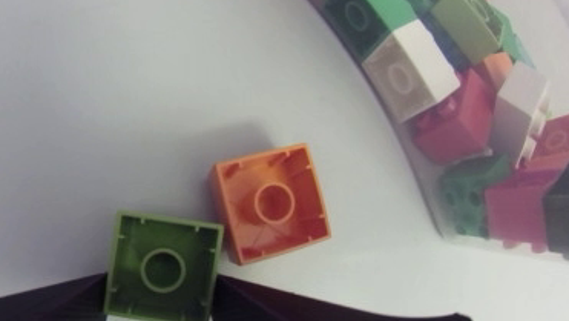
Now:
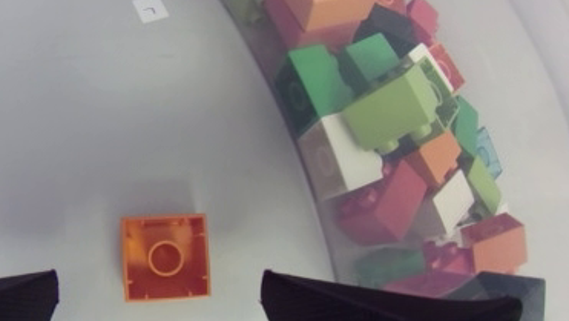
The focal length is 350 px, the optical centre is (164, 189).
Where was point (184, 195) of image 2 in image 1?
[262, 135]
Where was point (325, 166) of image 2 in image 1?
[402, 83]
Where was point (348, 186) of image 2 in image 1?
[436, 97]
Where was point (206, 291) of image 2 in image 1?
[326, 231]
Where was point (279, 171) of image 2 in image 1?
[351, 95]
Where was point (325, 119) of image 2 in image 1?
[397, 32]
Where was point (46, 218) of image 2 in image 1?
[109, 190]
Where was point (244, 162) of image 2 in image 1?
[315, 90]
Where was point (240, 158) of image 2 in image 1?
[310, 87]
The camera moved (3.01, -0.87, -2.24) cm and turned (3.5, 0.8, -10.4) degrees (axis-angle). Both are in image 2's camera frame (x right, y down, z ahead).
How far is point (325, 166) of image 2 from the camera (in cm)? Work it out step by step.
In image 1: (402, 83)
Lens distortion: too large to triangulate
Estimated depth: about 13.1 cm
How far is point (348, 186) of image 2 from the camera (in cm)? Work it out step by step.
In image 1: (436, 97)
Lens distortion: too large to triangulate
Estimated depth: about 11.7 cm
